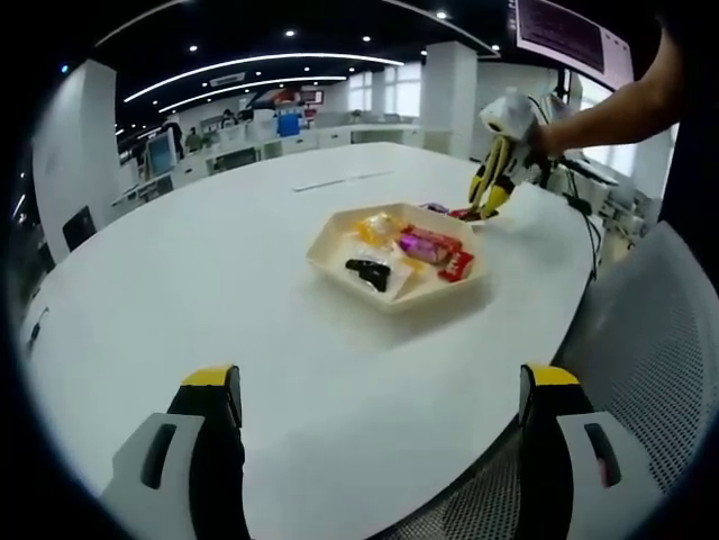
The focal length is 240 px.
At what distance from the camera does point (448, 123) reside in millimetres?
3700

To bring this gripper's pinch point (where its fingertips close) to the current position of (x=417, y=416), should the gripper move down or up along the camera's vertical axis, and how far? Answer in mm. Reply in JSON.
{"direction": "down", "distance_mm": 58}

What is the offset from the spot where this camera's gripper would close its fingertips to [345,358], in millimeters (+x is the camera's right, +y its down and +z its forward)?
(-22, 25, 66)

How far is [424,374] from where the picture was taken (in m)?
0.18

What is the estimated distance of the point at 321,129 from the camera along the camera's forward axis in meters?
2.34

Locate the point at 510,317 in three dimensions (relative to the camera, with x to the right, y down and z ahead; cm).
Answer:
(14.8, 5.3, 22.3)

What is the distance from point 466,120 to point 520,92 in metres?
4.07

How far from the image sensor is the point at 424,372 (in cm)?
17.8

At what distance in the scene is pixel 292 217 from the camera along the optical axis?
0.41 metres

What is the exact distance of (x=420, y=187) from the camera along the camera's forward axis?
55.7 cm

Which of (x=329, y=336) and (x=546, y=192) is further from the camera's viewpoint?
(x=546, y=192)

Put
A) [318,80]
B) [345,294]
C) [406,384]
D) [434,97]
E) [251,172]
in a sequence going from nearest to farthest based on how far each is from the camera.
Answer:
[406,384] → [345,294] → [251,172] → [434,97] → [318,80]

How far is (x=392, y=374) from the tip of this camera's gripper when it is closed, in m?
0.07

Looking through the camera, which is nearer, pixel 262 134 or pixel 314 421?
pixel 314 421

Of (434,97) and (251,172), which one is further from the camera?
(434,97)

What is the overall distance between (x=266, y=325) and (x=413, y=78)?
5.98m

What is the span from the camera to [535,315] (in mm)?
222

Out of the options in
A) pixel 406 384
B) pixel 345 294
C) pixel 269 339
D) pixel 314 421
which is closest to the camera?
pixel 314 421

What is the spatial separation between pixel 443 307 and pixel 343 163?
694 millimetres

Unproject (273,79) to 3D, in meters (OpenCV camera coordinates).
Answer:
(-2.693, -5.062, 4.415)

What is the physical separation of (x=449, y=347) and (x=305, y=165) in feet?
2.57

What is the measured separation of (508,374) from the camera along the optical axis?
170 millimetres

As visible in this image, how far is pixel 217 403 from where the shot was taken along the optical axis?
0.07 metres

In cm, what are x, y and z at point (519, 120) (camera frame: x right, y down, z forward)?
(20.9, -21.2, 24.4)

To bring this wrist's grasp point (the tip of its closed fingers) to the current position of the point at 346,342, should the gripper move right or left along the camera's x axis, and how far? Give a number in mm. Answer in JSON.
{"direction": "left", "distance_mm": 22}

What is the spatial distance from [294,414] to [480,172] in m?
0.42

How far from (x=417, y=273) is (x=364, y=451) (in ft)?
0.62
